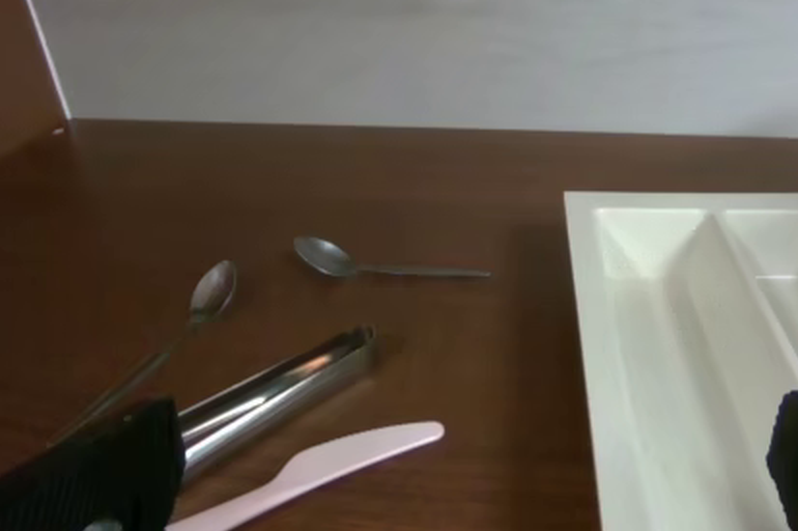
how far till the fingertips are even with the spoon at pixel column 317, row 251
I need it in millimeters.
roughly 294 millimeters
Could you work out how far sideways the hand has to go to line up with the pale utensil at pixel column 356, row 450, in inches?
left 2.3 inches
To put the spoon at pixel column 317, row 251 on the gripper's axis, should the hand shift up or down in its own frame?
down
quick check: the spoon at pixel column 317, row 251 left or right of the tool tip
left
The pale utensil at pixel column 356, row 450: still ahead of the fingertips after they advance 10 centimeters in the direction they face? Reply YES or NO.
YES
